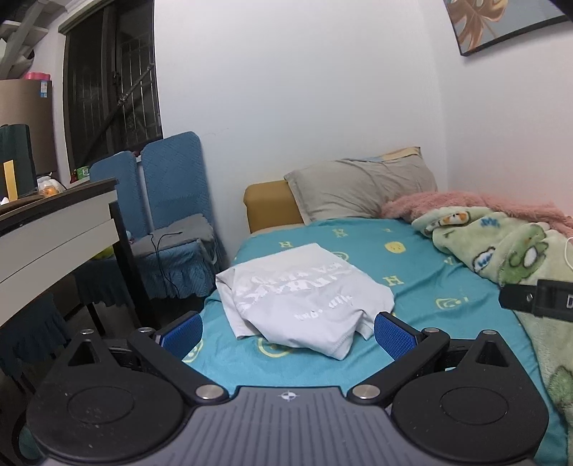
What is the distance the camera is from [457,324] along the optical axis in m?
0.451

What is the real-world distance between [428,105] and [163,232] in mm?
1560

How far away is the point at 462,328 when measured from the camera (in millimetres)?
439

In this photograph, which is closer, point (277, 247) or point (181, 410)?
point (181, 410)

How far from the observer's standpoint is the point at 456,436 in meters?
0.038

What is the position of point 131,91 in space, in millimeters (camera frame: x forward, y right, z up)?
(1238, -992, 994)

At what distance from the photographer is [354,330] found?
17.18 inches

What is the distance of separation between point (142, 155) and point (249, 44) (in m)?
0.846

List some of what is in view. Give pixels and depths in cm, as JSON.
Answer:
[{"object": "mustard-yellow headboard block", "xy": [270, 204], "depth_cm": 124.0}, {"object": "grey pillow", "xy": [362, 188], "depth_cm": 111.6}]

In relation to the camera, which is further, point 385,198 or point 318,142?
point 318,142

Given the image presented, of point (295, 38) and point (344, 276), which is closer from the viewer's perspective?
point (344, 276)

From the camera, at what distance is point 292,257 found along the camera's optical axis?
0.735m

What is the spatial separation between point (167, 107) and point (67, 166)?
98.3 centimetres

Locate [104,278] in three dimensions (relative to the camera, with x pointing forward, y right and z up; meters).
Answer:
(1.045, -0.882, -0.133)

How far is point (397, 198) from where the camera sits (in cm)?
111.9

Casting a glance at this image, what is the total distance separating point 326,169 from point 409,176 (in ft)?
1.279

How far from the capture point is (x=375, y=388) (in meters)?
0.061

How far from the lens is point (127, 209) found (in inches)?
51.97
